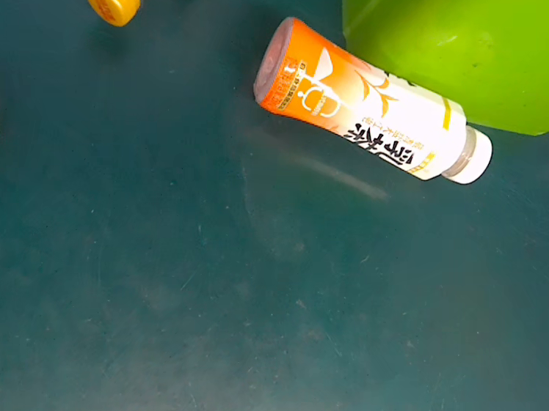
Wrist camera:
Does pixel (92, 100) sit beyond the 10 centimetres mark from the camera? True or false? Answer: true
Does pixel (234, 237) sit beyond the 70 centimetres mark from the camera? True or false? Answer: false
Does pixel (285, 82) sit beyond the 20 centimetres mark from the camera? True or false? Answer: true
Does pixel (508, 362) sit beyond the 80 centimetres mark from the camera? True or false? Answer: false
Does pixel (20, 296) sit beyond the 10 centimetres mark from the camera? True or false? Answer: true
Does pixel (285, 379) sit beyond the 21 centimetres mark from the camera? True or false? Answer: true
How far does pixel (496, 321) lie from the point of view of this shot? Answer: Estimated at 41.6 centimetres.
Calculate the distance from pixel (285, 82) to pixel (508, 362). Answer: Around 28.9 centimetres.
